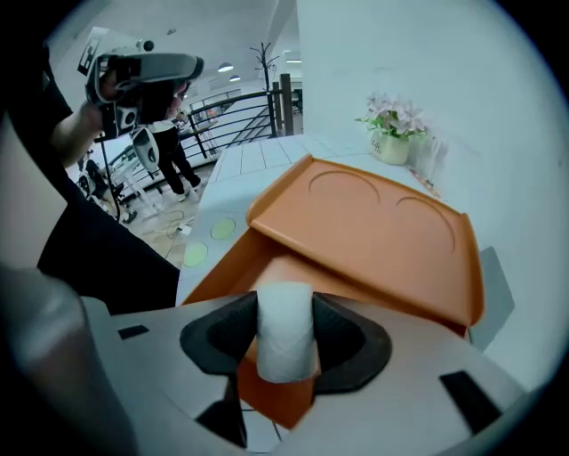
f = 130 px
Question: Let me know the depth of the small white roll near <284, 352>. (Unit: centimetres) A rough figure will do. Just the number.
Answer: 8

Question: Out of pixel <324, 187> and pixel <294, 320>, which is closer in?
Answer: pixel <294, 320>

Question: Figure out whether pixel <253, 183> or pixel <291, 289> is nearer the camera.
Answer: pixel <291, 289>

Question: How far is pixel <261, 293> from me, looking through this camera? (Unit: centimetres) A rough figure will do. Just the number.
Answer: 10

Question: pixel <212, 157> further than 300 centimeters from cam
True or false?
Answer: False

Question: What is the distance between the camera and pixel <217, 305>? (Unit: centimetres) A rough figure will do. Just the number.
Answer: 8

